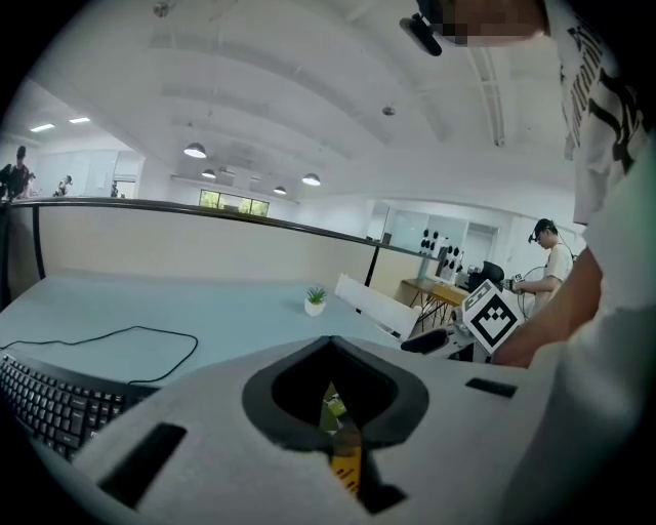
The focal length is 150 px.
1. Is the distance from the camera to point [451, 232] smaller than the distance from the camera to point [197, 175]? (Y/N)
Y.
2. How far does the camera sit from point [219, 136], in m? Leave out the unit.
3.65
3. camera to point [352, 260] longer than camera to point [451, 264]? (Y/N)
N.
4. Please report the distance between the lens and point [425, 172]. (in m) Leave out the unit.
2.87
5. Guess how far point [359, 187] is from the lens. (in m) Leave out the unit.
4.35
